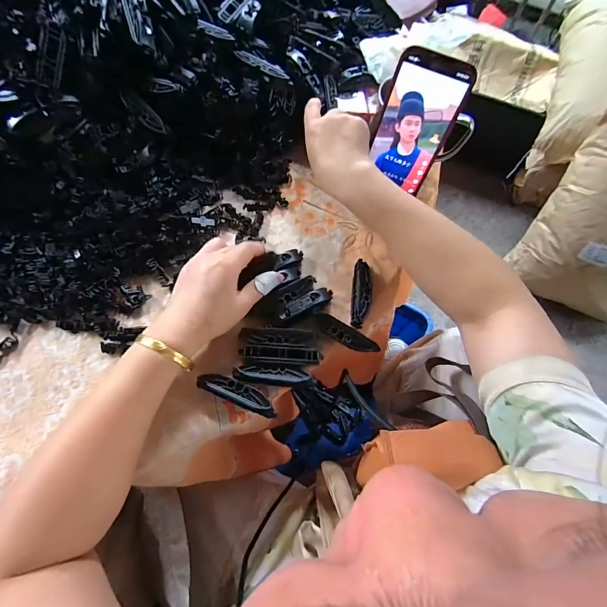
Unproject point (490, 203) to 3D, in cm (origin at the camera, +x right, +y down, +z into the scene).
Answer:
(90.4, -48.2, 158.9)

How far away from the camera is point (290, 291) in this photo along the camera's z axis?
0.355 m

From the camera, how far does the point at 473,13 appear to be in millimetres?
1739

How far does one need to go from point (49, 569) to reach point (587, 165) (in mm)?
1550

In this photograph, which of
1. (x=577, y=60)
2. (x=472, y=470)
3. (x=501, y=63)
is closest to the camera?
(x=472, y=470)

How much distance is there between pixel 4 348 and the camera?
0.324m

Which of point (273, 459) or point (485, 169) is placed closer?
point (273, 459)

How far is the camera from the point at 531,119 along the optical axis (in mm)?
1305

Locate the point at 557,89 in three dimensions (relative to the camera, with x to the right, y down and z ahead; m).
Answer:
(0.973, -0.820, 1.258)

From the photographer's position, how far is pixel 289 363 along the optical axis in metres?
0.322

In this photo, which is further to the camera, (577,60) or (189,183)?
(577,60)

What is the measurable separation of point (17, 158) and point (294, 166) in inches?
11.87

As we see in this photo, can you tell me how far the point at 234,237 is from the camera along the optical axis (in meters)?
0.389

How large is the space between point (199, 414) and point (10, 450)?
0.540ft

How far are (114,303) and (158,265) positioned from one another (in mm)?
60

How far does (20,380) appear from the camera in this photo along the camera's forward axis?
31.7 centimetres

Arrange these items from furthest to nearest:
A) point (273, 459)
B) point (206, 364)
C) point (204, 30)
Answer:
point (273, 459), point (204, 30), point (206, 364)

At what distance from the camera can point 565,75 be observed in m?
1.258

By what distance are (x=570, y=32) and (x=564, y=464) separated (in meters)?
1.941

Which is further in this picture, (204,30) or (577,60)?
(577,60)

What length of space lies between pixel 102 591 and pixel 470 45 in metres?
2.151

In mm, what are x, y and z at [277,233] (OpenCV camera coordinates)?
(-32, -86, 401)

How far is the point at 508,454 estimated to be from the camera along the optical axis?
0.254 meters
